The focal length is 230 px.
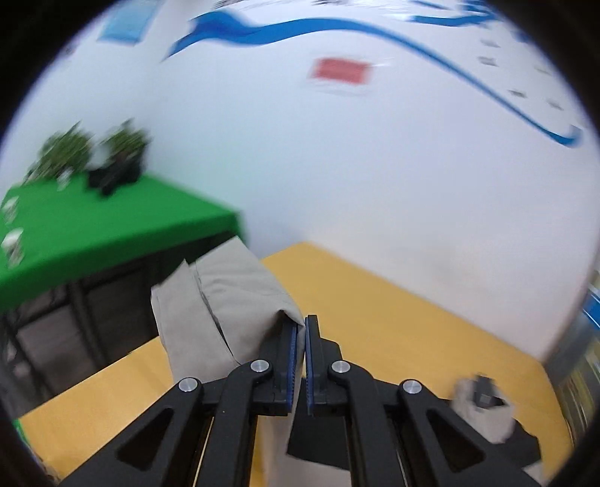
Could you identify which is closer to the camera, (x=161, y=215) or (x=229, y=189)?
(x=161, y=215)

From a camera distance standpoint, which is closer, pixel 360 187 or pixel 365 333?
pixel 365 333

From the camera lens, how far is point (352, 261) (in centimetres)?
94.6

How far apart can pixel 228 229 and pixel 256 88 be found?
2.383 ft

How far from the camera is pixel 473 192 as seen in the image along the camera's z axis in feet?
2.20

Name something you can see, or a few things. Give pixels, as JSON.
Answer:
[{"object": "sleeve cuff", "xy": [232, 292]}]

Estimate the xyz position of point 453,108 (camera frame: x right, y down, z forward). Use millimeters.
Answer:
(580, -572, 596)

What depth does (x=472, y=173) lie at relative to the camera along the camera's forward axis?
2.134ft

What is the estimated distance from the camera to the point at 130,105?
114.9 centimetres

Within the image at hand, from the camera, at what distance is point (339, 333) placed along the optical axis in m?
0.51

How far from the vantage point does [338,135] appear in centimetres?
82.8

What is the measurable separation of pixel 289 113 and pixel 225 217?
553 millimetres

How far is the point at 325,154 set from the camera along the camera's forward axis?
87.5cm

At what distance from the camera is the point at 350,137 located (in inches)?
31.92

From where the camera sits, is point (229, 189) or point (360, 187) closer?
point (360, 187)

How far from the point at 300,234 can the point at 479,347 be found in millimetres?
868

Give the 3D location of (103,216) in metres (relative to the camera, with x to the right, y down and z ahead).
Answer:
(-0.732, -0.158, 0.620)

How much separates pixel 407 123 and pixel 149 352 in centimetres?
101.6
